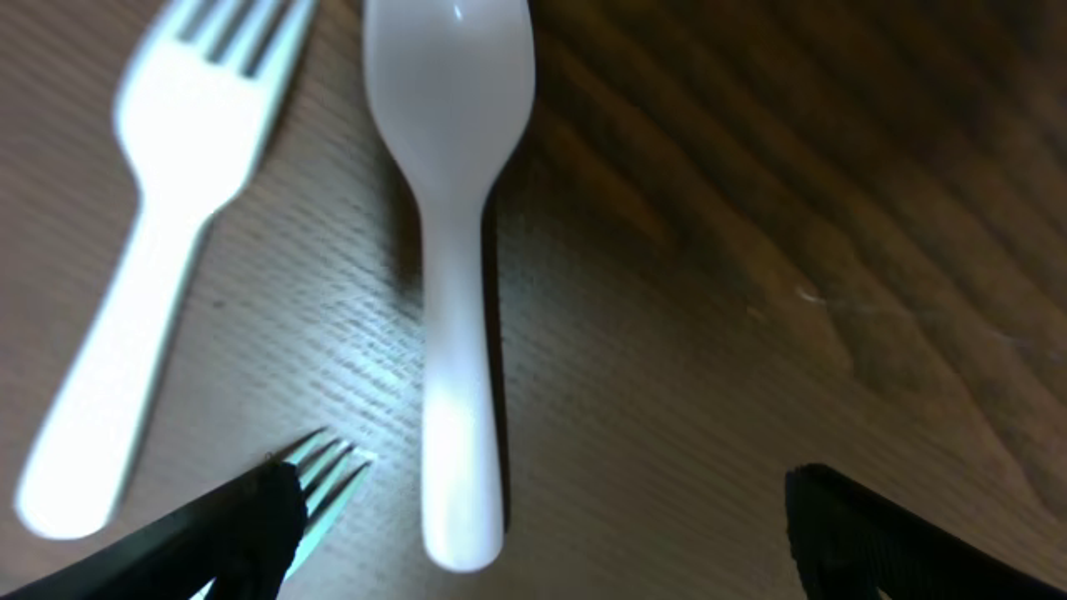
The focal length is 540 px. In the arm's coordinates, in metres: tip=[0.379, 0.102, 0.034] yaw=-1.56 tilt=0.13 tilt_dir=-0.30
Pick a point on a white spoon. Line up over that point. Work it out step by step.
White spoon: pixel (450, 47)
Going straight down, the gripper lands at: (526, 372)
Gap right in the image ≈ -0.015 m
Gap up in the image ≈ 0.076 m
Image right, in the arm's axes = (cos(yaw), sin(yaw)) = (cos(-1.56), sin(-1.56)) = (0.011, -1.000)
Image up, in the arm's axes = (-sin(yaw), cos(yaw)) = (1.000, 0.011)
Move = gap right × image right + gap up × image up = -0.015 × (0.011, -1.000) + 0.076 × (1.000, 0.011) = (0.076, 0.016) m
Target = tip + move = (0.379, 0.102) + (0.076, 0.016) = (0.455, 0.118) m
Distance to move = √(0.076² + 0.016²) = 0.078 m
Already lined up (within 0.02 m)? 0.078 ≥ 0.02, so no
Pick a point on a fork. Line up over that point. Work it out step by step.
Fork: pixel (209, 69)
Going straight down, the gripper lands at: (526, 372)
Gap right in the image ≈ -0.065 m
Gap up in the image ≈ 0.072 m
Image right, in the arm's axes = (cos(yaw), sin(yaw)) = (cos(-1.56), sin(-1.56)) = (0.011, -1.000)
Image up, in the arm's axes = (-sin(yaw), cos(yaw)) = (1.000, 0.011)
Move = gap right × image right + gap up × image up = -0.065 × (0.011, -1.000) + 0.072 × (1.000, 0.011) = (0.071, 0.066) m
Target = tip + move = (0.379, 0.102) + (0.071, 0.066) = (0.450, 0.168) m
Distance to move = √(0.071² + 0.066²) = 0.097 m
Already lined up (within 0.02 m)? 0.097 ≥ 0.02, so no
